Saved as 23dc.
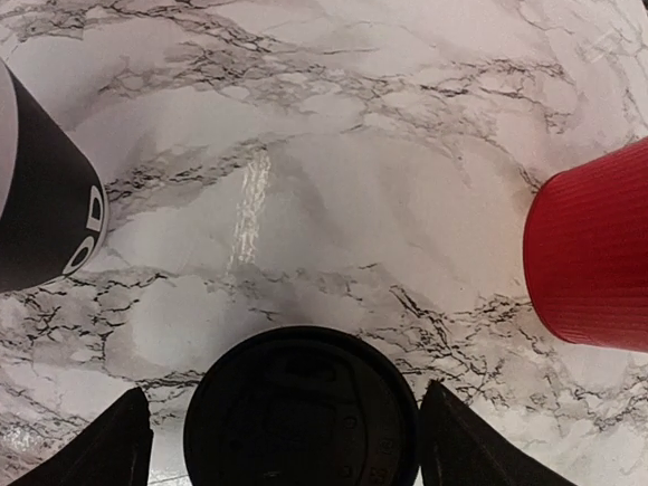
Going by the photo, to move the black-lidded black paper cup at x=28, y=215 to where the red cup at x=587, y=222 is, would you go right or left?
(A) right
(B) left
(A)

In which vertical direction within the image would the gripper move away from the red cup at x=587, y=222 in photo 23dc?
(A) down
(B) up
(A)

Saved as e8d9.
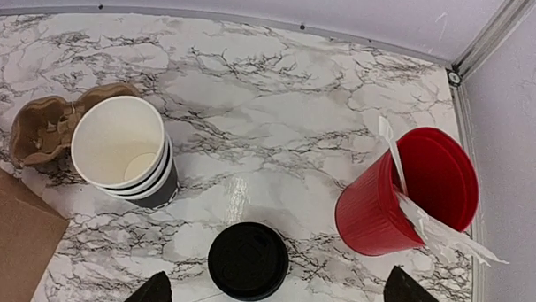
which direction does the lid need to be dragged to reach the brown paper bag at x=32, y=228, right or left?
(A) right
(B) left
(B)

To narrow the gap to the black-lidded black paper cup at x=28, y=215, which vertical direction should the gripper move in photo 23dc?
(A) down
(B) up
(B)

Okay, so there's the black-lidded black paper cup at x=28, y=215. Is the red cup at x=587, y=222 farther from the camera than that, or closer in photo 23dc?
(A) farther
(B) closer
(A)

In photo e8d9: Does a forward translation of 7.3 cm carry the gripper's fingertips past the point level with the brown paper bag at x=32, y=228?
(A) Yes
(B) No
(B)

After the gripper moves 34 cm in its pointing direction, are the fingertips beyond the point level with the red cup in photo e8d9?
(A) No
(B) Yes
(B)

